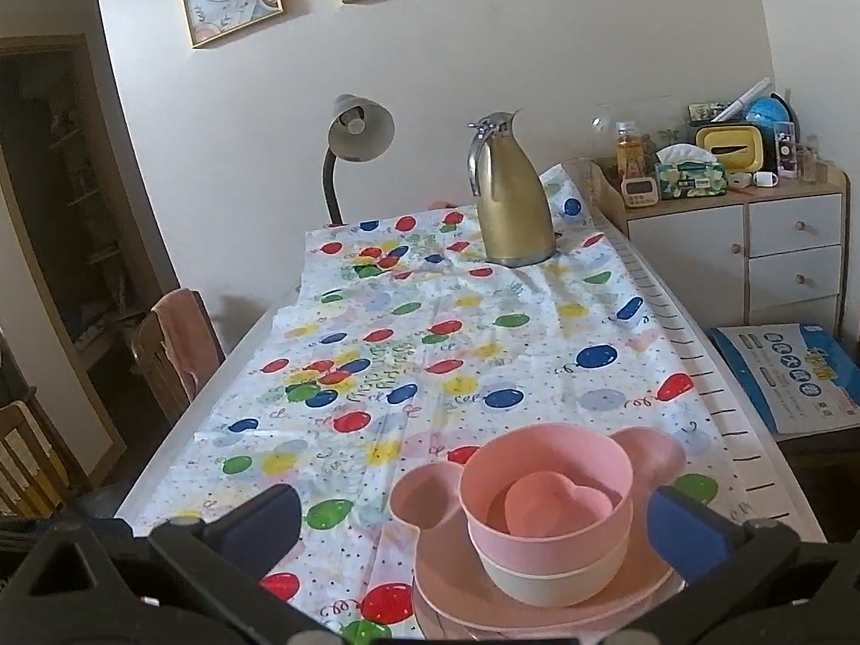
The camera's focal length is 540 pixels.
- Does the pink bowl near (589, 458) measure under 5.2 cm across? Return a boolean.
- false
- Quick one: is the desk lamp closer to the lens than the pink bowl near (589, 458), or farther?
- farther
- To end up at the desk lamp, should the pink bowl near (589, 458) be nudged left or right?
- left
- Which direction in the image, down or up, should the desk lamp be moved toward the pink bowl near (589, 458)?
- down
